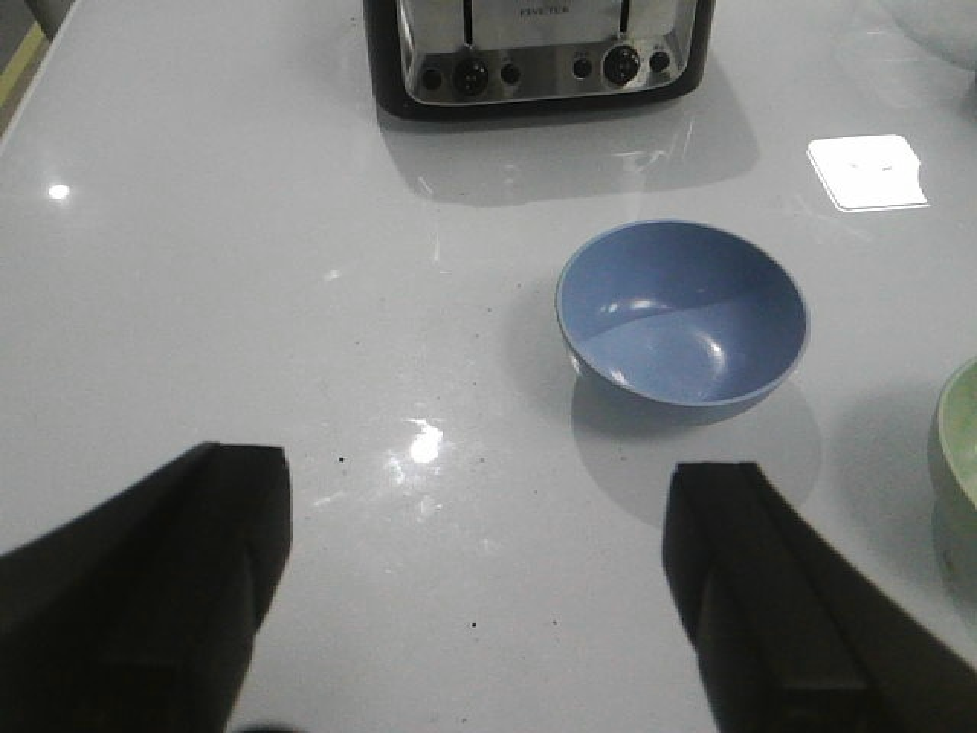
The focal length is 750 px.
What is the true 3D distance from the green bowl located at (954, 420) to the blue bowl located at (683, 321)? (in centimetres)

That's roughly 14.9 centimetres.

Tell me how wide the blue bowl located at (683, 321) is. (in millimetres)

It's about 132 millimetres across.

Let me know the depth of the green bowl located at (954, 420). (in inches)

Around 14.7 inches.

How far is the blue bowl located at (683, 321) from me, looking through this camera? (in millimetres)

Roughly 460 millimetres.

